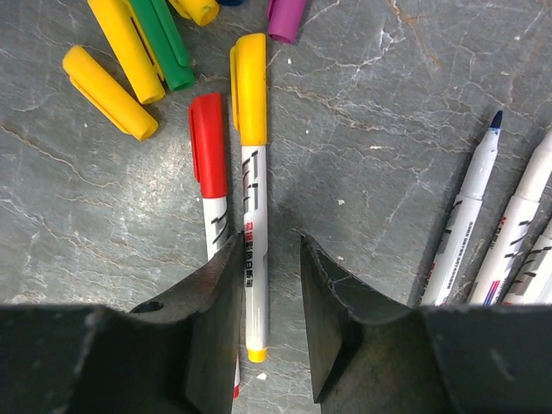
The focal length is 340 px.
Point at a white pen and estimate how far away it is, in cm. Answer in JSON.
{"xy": [528, 288], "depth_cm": 14.3}
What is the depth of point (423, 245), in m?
0.15
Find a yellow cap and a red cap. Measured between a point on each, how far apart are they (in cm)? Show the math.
Yellow cap: at (247, 55), depth ≈ 12.7 cm
Red cap: at (205, 108), depth ≈ 13.2 cm
Offset across the image ≈ 2.5 cm
Depth offset = 13.2 - 12.7 = 0.5 cm
Straight-line distance = sqrt(offset across the image^2 + depth offset^2) = sqrt(2.5^2 + 0.5^2) = 2.5 cm
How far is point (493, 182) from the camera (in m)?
0.14
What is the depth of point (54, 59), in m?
0.14
